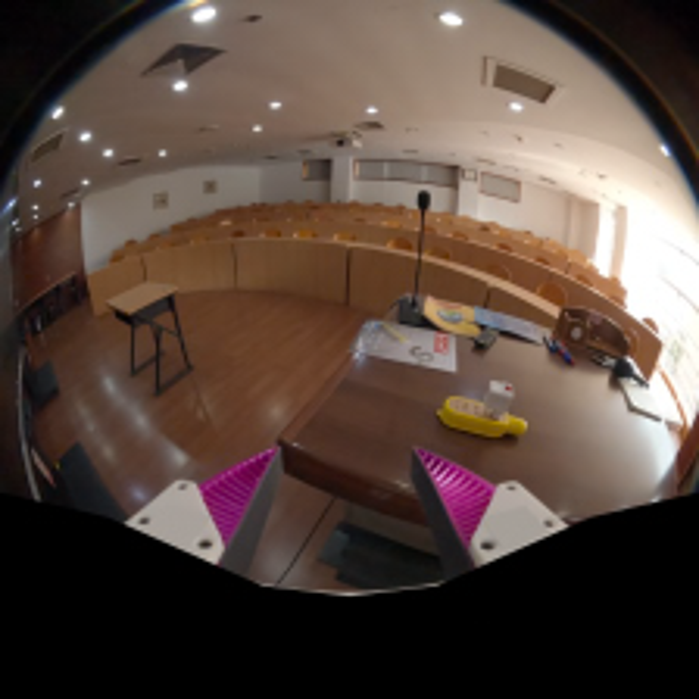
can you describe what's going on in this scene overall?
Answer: it's a lecture hall seen from the front, with curved rows of wooden seating and lots of ceiling lights. a gripper is reaching toward a dark wooden desk that holds a microphone, papers and a few small items. bright daylight comes in from the right.
What is the Euclidean distance between the brown desk @ (391, 438) and the surface at (519, 341)? Answer in centimetres. Tell me briefly.
Answer: About 64.3 cm apart.
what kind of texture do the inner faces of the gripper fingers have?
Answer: they have a ribbed texture with rows of parallel ridges.
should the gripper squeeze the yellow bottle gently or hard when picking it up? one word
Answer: gently
